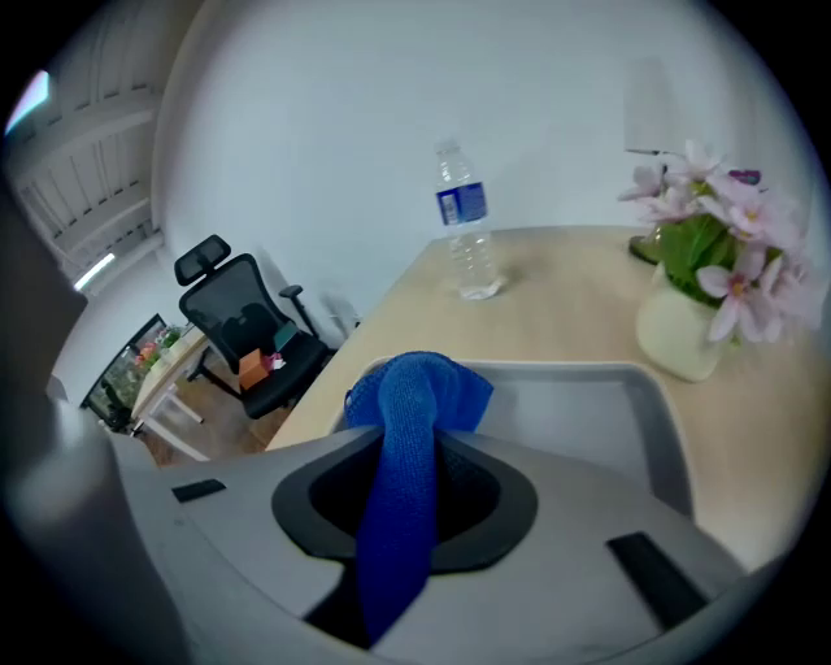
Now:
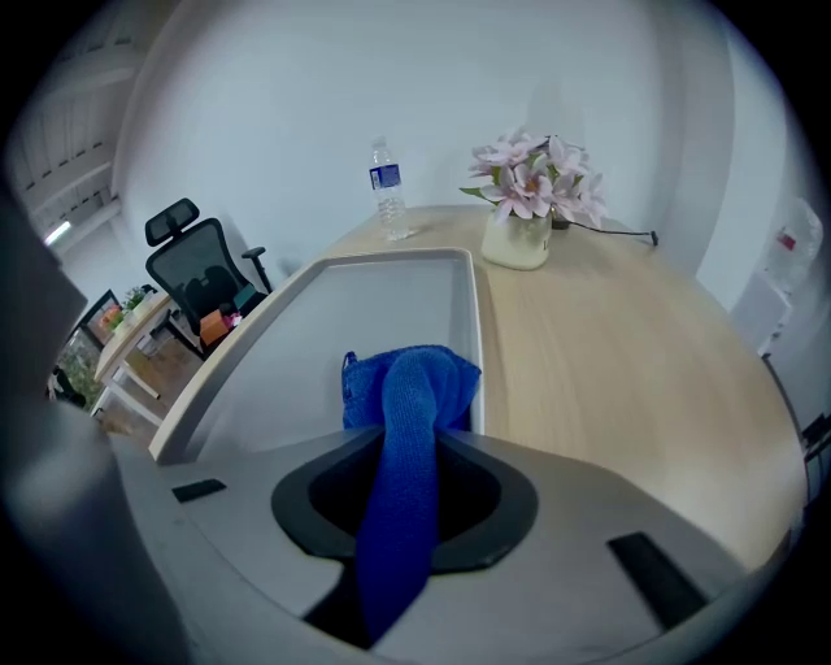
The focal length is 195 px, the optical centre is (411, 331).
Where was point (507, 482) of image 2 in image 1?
on the gripper
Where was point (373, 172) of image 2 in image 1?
[444, 196]
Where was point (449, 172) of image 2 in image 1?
[517, 186]
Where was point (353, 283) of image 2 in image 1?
hidden
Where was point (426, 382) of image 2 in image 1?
on the gripper
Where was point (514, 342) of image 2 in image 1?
out of view
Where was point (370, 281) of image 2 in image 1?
hidden
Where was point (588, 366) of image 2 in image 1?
out of view
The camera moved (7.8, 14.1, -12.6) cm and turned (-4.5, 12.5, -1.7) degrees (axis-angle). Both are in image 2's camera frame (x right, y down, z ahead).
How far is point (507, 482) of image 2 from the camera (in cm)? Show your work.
Match in image 1: it moves with the camera, so can't triangulate
Depth by eye ≈ 4.8 cm
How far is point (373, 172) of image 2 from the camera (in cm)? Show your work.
Match in image 1: (444, 196)
Lens distortion: too large to triangulate
Depth by eye ≈ 32.5 cm
